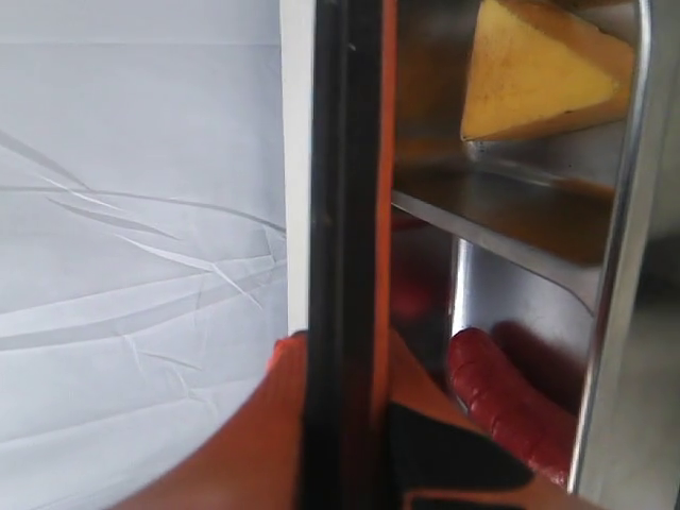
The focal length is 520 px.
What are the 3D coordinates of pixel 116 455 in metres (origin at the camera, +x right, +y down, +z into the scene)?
(-0.261, 0.263, 0.622)

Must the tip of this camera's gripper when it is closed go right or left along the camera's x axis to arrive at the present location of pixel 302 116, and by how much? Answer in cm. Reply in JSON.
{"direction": "left", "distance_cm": 3.5}

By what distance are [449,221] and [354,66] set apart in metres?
0.12

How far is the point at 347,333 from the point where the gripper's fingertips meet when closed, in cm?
5.2

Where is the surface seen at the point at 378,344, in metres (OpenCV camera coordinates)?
(0.006, 0.016, 0.073)

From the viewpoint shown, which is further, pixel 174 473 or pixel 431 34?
pixel 431 34

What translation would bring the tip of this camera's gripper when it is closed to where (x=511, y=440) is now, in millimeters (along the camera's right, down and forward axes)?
(60, 43, 70)

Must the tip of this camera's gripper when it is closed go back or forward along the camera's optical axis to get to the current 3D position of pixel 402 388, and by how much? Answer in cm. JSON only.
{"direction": "back", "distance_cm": 3.0}

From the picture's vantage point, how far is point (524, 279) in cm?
21.7

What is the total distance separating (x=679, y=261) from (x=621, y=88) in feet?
0.15

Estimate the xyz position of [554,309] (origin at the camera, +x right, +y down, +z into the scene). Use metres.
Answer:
(0.083, 0.030, 0.203)

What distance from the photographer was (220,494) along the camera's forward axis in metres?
0.06

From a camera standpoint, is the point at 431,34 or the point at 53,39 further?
the point at 53,39

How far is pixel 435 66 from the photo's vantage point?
0.23m

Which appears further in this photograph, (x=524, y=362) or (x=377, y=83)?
(x=524, y=362)

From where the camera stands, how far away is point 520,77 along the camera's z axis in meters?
0.16

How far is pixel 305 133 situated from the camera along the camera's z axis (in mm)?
477

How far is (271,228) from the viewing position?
62.8 cm

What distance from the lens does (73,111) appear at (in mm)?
520

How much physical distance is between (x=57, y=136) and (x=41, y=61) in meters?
0.07

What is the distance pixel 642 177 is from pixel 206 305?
57.1cm

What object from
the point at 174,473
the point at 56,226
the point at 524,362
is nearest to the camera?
the point at 174,473

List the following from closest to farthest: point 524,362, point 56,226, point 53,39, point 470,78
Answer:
point 470,78 < point 524,362 < point 53,39 < point 56,226

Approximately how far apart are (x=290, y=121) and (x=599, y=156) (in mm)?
371

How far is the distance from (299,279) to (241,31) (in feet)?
0.89

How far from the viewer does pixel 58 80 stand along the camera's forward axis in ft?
1.67

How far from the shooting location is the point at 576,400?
0.20 meters
